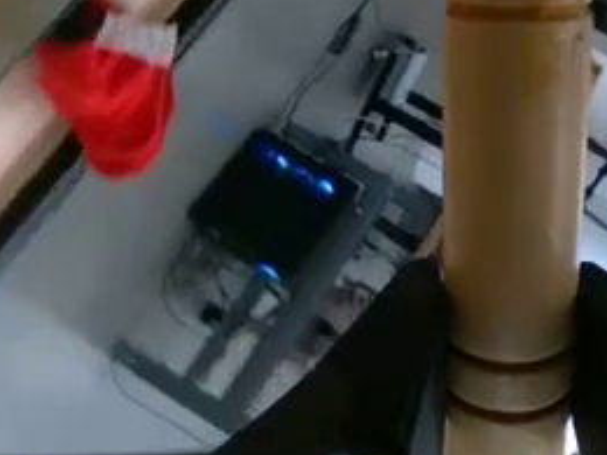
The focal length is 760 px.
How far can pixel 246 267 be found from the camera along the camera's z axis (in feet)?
11.332

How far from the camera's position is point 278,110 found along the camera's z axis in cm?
335.3

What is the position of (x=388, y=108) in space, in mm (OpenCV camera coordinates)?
(468, -646, 4053)

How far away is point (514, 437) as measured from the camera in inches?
3.52

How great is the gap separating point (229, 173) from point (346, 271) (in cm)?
65.4

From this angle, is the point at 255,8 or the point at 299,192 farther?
the point at 299,192

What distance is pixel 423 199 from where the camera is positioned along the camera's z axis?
3.468 meters

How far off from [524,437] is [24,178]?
474 mm

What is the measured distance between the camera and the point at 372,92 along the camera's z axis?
4.086m

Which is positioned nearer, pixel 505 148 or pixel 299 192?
pixel 505 148

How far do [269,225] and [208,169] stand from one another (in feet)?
1.086

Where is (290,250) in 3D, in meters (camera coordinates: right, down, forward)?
(-0.038, 0.089, 3.100)

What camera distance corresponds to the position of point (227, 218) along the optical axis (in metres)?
3.178

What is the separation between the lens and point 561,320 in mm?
88

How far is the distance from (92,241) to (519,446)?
2755mm

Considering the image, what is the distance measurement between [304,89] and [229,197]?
639 mm

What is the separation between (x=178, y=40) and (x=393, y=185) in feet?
9.406

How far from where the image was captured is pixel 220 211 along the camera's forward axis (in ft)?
10.468

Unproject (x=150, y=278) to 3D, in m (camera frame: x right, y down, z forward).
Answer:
(-0.608, 0.203, 3.292)

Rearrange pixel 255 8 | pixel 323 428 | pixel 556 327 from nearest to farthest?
pixel 323 428
pixel 556 327
pixel 255 8

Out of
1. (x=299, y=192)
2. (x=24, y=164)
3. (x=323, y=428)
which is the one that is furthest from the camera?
(x=299, y=192)

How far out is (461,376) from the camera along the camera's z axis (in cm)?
8.9

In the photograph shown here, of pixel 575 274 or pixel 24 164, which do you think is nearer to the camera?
pixel 575 274
